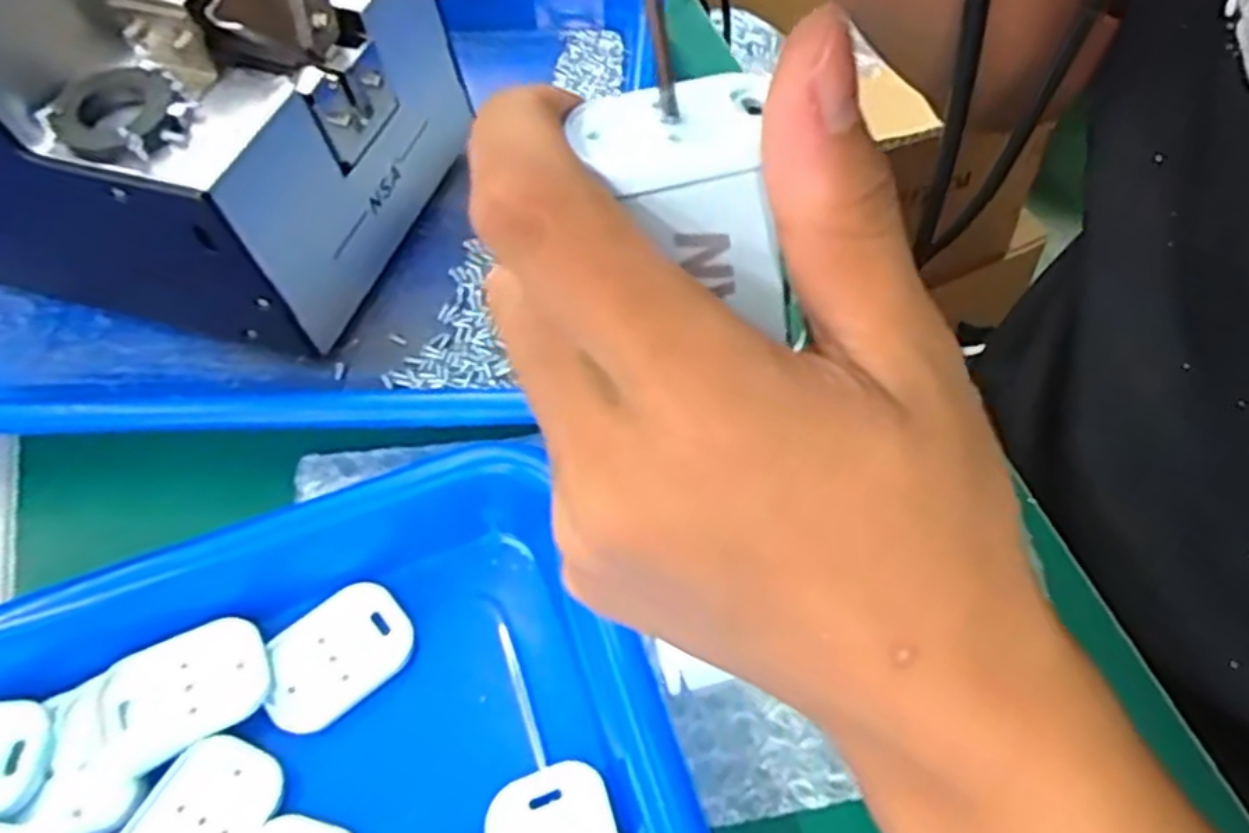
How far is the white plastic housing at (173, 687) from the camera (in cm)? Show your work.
Opposite edges: (100, 751), (267, 658)
Physical size ≈ 5.0 cm
Size in pixels = √((267 - 100)² + (751 - 658)²) = 191 px
Focal length ≈ 870 px
Distance from the camera = focal length × physical size / size in pixels = 870 × 5.0 / 191 = 22.8 cm
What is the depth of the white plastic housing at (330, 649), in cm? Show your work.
Opposite edges: (264, 708), (401, 606)
Physical size ≈ 4.7 cm
Size in pixels = √((401 - 264)² + (708 - 606)²) = 171 px
Distance from the camera = focal length × physical size / size in pixels = 870 × 4.7 / 171 = 23.9 cm
